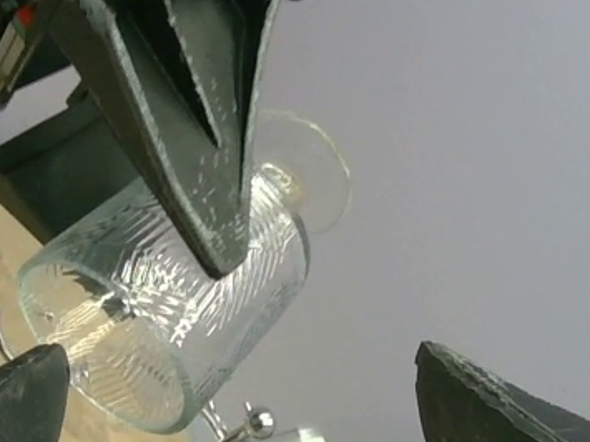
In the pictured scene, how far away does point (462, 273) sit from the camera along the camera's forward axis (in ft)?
2.160

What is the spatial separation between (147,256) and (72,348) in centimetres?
3.6

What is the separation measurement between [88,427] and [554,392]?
1.439ft

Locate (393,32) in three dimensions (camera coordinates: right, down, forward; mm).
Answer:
(103, -200, 727)

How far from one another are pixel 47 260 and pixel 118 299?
26 millimetres

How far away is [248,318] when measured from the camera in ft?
0.639

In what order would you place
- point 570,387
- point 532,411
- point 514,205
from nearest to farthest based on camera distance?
point 532,411 < point 570,387 < point 514,205

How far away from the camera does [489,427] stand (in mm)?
102

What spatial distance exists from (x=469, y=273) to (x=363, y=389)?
0.161 metres

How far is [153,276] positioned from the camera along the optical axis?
0.578ft

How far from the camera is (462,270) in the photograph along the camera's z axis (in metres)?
0.659

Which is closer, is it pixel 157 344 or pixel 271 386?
pixel 157 344

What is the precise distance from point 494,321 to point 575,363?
80 millimetres

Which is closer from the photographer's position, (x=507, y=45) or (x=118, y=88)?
(x=118, y=88)

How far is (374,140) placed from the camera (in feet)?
2.355

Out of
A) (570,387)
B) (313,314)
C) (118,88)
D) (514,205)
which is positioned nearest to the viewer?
(118,88)

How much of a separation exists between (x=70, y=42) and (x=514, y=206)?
554 mm

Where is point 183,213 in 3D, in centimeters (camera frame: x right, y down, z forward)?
(-3.0, -0.2, 17.5)

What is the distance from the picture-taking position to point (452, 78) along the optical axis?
0.694 m

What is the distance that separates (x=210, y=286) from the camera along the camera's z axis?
0.603 ft

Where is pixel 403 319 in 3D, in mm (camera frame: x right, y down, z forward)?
(110, 102, 674)

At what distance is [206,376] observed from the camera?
181 millimetres

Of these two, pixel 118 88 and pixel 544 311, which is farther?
pixel 544 311
